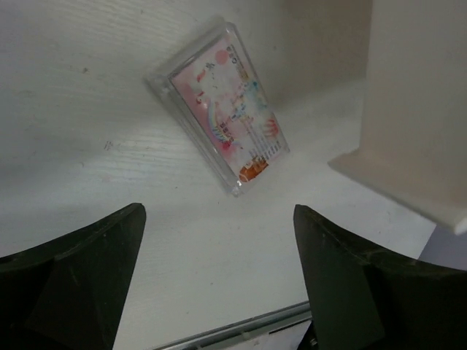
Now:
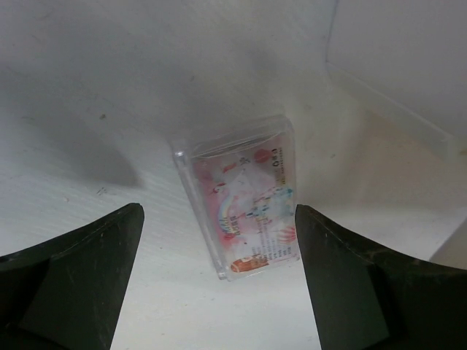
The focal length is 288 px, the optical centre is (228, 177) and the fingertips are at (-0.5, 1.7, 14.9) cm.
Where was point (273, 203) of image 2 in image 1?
[247, 100]
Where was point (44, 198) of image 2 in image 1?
[61, 169]
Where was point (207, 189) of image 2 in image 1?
[191, 101]
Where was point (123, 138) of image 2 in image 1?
[108, 84]
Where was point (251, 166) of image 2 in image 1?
[217, 69]
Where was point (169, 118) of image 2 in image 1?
[137, 52]
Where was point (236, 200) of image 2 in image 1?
[218, 105]
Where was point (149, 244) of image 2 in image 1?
[166, 188]
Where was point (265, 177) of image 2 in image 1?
[231, 76]
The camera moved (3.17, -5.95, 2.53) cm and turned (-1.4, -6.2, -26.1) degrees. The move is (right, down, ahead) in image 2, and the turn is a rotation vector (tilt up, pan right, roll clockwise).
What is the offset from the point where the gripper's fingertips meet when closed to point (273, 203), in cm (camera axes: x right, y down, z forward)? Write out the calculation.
In image 1: (247, 100)
Lens distortion: small
With the camera's turn undone = (247, 100) rotated by (1.4, 6.2, 26.1) degrees = (312, 115)
Parallax in y = 115 - 203 = -88 px
Pixels from centre = 115 - 177 = -62 px
Depth = (focal length * move down - pixels from centre * move ahead) / parallax = (288 * (-5.95) - (-62) * 2.53) / (-88) = (-1713.6 - (-156.86)) / (-88) = -1556.74 / (-88) = 17.7 cm
Right of the camera = (x - centre x) * depth / focal length = (273 - 228) * 17.7 / 288 = 2.8 cm
Down from the camera = (y - centre y) * depth / focal length = (203 - 177) * 17.7 / 288 = 1.6 cm
Offset = (right, down, depth) - fingertips = (2.8, 1.6, 17.7) - (-0.5, 1.7, 14.9) = (3.3, -0.1, 2.8) cm
Would closing now pinch that exact spot? no
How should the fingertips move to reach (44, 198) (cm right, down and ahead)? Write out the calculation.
In image 1: (61, 169)
Lens distortion: small
With the camera's turn undone = (61, 169) rotated by (1.4, 6.2, 26.1) degrees = (120, 100)
Parallax in y = 100 - 198 = -98 px
Pixels from centre = 100 - 177 = -77 px
Depth = (focal length * move down - pixels from centre * move ahead) / parallax = (288 * (-5.95) - (-77) * 2.53) / (-98) = (-1713.6 - (-194.81)) / (-98) = -1518.79 / (-98) = 15.5 cm
Right of the camera: about -10.1 cm
Down from the camera: about 1.1 cm
Offset = (right, down, depth) - fingertips = (-10.1, 1.1, 15.5) - (-0.5, 1.7, 14.9) = (-9.6, -0.6, 0.6) cm
Would closing now pinch that exact spot? no
